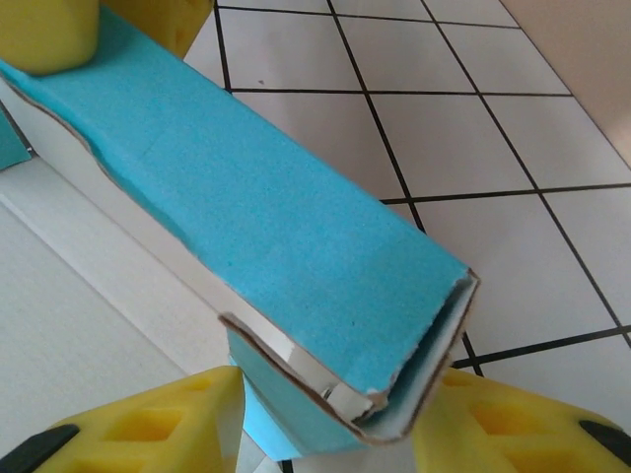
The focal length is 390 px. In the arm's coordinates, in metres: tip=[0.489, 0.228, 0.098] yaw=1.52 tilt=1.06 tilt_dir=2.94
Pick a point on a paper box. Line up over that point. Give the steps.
Paper box: pixel (347, 304)
Spot straight below the gripper: (323, 384)
Offset right in the picture: about -0.008 m (measured in the arm's xy plane; from this camera angle, the point appears right of the landing spot)
Offset up in the picture: about 0.001 m
Picture right, in the arm's axes = (cos(yaw), sin(yaw)) = (cos(1.52), sin(1.52)) = (0.051, 0.999)
Picture up, in the arm's axes = (-sin(yaw), cos(yaw)) = (-0.999, 0.051)
Move = offset right * picture right + offset up * picture up = -0.008 * (0.051, 0.999) + 0.001 * (-0.999, 0.051) = (-0.001, -0.008) m
New position = tip + move = (0.489, 0.228) + (-0.001, -0.008) = (0.488, 0.220) m
Length of the move = sqrt((-0.001)^2 + (-0.008)^2) = 0.008 m
Lined up to begin with (within 0.02 m)? 0.008 < 0.02, so yes
